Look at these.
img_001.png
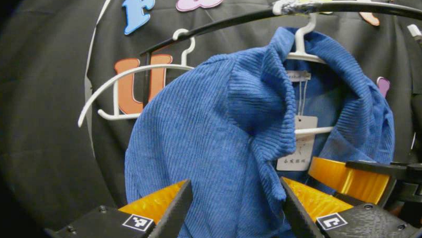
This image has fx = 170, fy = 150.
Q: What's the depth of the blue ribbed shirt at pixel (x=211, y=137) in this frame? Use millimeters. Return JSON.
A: {"value_mm": 146}
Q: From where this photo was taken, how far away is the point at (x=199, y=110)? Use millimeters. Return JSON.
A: {"value_mm": 147}
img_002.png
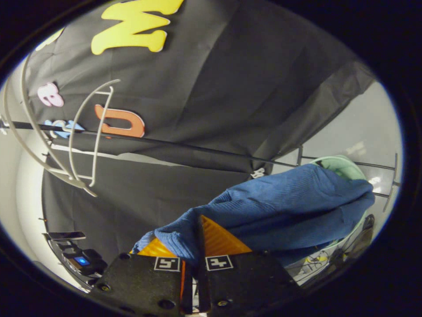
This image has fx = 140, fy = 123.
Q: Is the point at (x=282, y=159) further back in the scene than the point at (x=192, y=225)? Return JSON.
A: {"value": true}
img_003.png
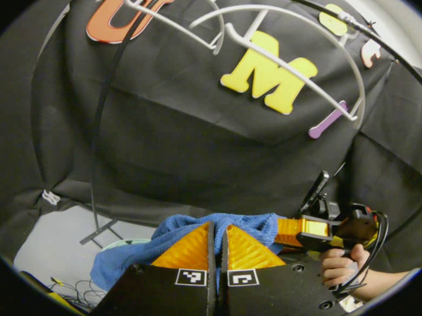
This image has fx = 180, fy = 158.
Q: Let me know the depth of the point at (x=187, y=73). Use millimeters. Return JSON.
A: {"value_mm": 489}
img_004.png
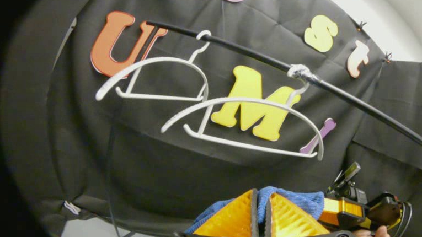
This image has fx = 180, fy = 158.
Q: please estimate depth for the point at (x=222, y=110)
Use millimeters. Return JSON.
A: {"value_mm": 676}
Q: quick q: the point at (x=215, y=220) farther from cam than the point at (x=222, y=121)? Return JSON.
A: {"value": false}
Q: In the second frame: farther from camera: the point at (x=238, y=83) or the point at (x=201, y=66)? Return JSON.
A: {"value": "point at (x=238, y=83)"}
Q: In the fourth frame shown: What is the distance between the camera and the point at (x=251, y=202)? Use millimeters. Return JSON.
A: {"value_mm": 116}
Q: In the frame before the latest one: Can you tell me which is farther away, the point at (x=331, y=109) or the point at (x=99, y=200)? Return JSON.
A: {"value": "point at (x=99, y=200)"}
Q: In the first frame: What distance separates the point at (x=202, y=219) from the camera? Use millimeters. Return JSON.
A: {"value_mm": 148}
